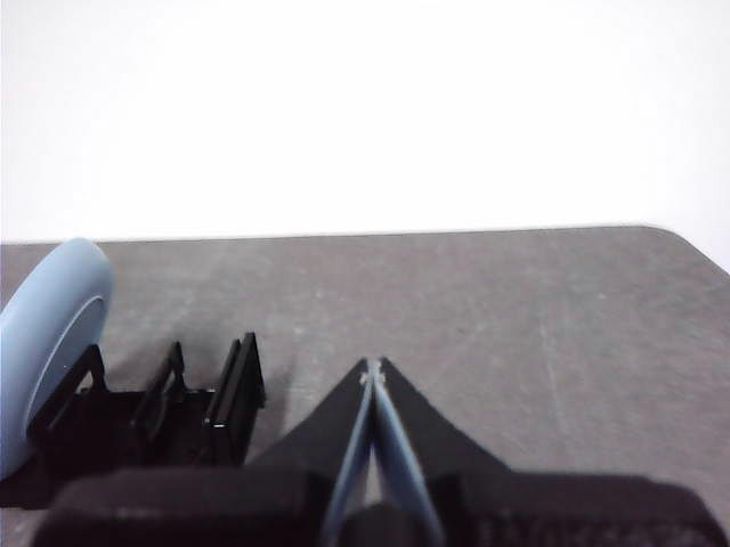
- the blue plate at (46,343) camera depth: 33.6 centimeters.
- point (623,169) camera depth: 81.0 centimeters.
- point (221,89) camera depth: 74.7 centimeters.
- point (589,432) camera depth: 44.6 centimeters.
